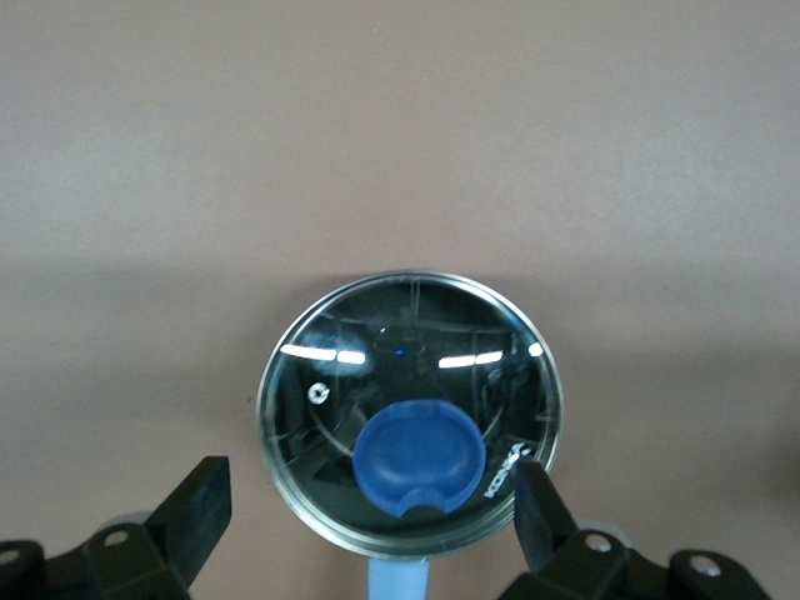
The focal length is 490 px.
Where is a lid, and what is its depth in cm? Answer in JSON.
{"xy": [420, 361], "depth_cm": 26.7}
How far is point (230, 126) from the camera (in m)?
0.329
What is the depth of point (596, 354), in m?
0.357
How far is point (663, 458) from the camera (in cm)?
36.9
